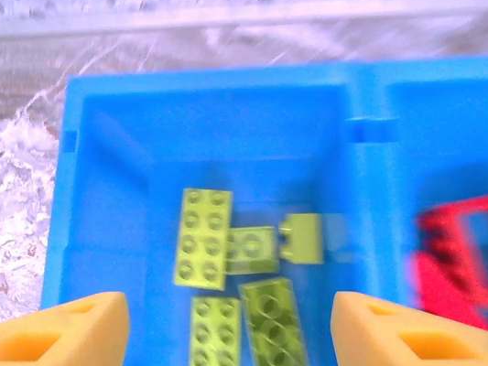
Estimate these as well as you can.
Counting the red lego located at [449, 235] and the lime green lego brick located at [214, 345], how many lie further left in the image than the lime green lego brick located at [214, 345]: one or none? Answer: none
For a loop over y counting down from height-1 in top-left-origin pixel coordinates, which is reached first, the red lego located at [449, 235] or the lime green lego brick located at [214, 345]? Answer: the lime green lego brick
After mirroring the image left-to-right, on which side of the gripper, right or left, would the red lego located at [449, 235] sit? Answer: left
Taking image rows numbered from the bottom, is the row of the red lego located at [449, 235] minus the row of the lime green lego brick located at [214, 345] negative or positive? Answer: positive
